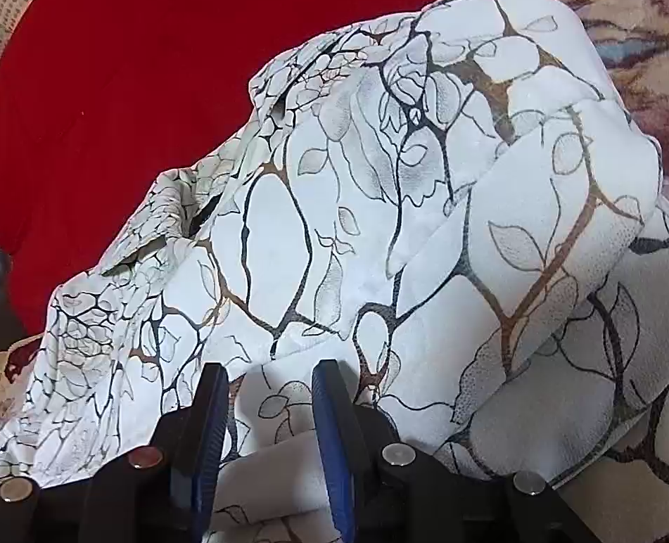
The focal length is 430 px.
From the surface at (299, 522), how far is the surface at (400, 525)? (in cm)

around 4.7 centimetres

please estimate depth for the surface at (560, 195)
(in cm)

around 8.9 centimetres

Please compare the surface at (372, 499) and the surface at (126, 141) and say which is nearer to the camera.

the surface at (372, 499)

